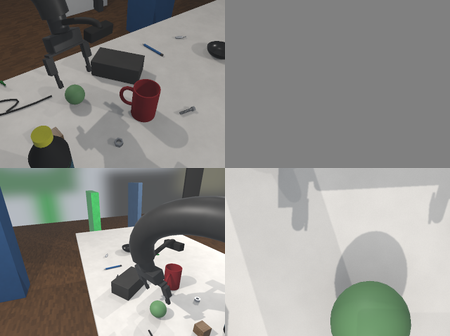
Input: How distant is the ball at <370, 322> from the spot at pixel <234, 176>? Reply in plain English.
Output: Measured in 3D, the distance from the spot at pixel <234, 176> to the ball at <370, 322> is 5.8 in.
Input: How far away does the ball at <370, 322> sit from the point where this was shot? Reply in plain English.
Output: Measured from the camera, the ball at <370, 322> is 7.0 in away.
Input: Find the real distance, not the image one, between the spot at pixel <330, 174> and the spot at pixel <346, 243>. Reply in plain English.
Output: The spot at pixel <330, 174> and the spot at pixel <346, 243> are 2.2 in apart.
